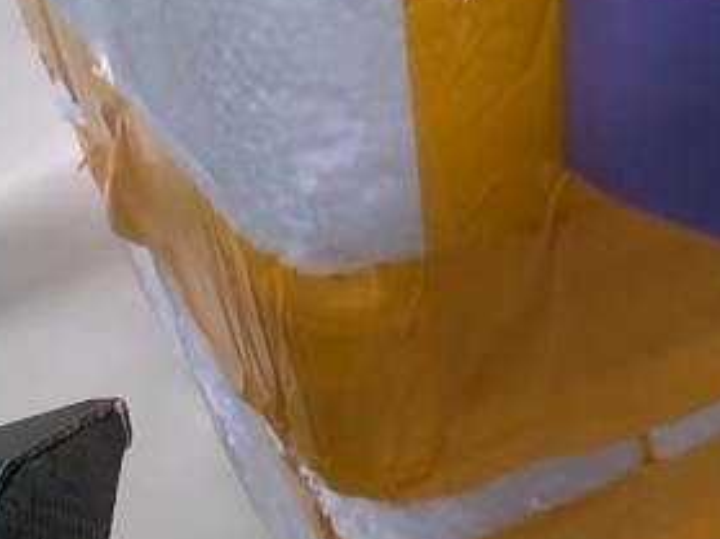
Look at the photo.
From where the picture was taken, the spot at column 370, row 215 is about 8.9 cm away.
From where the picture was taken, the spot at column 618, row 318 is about 10.9 cm away.
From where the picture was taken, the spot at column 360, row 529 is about 13.0 cm away.
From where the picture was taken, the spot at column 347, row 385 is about 10.3 cm away.
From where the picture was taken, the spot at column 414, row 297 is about 9.5 cm away.
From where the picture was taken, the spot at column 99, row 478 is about 9.1 cm away.
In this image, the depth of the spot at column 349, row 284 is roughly 9.4 cm.
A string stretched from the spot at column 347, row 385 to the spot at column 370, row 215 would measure 2.1 cm.
